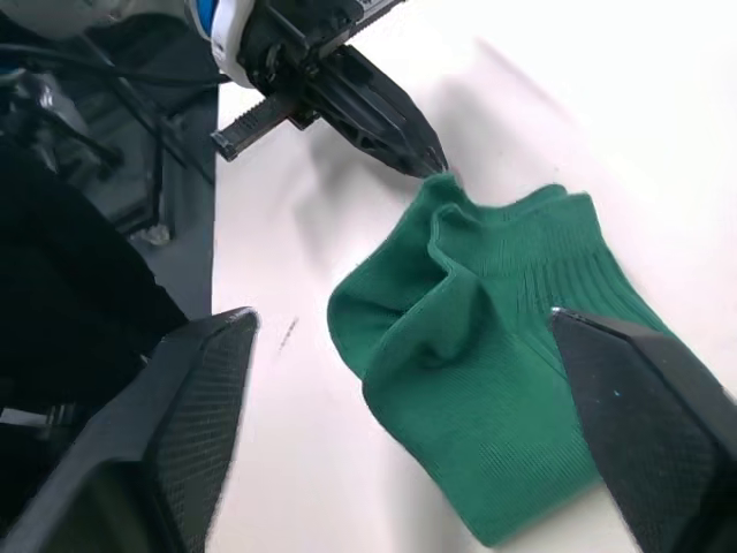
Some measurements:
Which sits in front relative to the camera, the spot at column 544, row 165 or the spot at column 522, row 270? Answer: The spot at column 522, row 270, it seems.
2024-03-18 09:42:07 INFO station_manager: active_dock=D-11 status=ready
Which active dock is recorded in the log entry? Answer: The active dock recorded in the log entry is D-11.
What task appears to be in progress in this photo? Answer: A robot appears to be handling or folding a green knitted item on a white surface.
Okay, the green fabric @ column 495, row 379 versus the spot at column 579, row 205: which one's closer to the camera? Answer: The green fabric @ column 495, row 379 is closer to the camera.
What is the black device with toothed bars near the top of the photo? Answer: A robotic gripper
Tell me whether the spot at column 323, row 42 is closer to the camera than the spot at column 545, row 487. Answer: No.
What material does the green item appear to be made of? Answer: The green item appears to be made of ribbed knit fabric.
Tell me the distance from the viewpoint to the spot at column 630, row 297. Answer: Maybe 15.8 centimetres.
